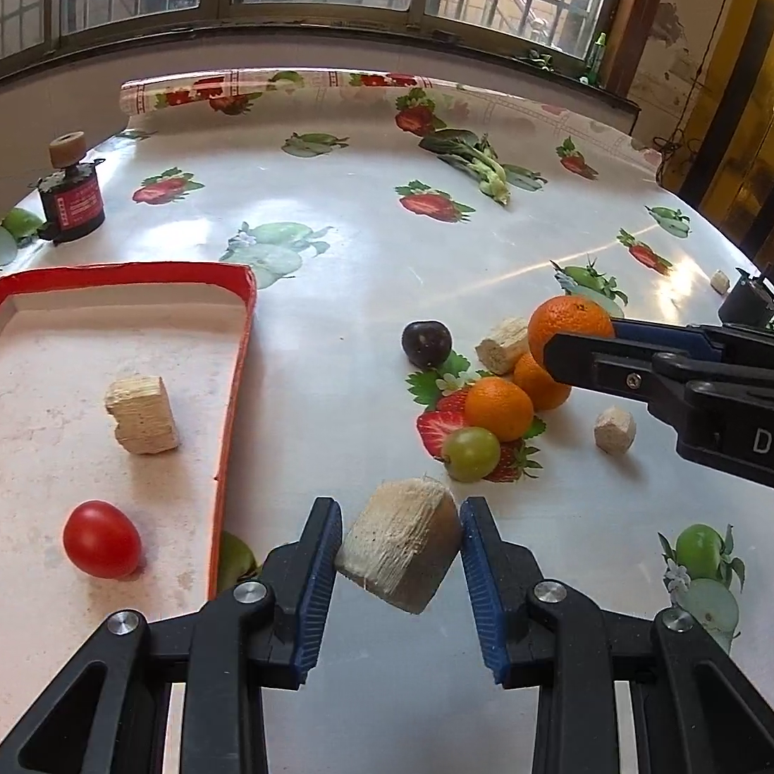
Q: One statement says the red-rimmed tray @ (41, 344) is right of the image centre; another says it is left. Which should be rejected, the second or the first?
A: the first
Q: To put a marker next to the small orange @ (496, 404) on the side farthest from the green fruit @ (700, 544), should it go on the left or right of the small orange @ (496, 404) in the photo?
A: left
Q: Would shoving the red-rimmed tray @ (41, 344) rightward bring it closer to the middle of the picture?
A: yes
